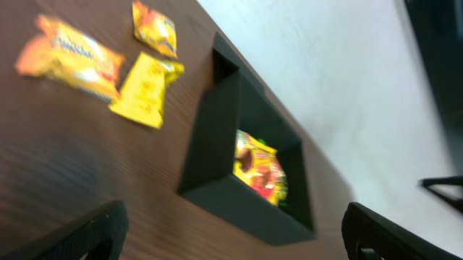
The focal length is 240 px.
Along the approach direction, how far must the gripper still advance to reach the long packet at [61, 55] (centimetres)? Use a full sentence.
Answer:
Along the gripper's pointing direction, the long packet at [61, 55] lies ahead of the fingertips by 13.4 cm.
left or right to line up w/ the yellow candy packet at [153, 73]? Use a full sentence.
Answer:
For alignment with the yellow candy packet at [153, 73], the direction of travel is left.
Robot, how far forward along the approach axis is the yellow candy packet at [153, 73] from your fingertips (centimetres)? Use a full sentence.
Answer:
Only counting the approach direction, the yellow candy packet at [153, 73] is forward of the fingertip plane by 19.6 cm.
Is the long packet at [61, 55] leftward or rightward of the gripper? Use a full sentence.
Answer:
The side of the gripper that the long packet at [61, 55] is on is the left.
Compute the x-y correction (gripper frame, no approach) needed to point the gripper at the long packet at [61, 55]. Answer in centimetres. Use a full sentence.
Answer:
It's 14.5 cm to the left and 4.3 cm up in the gripper's frame.
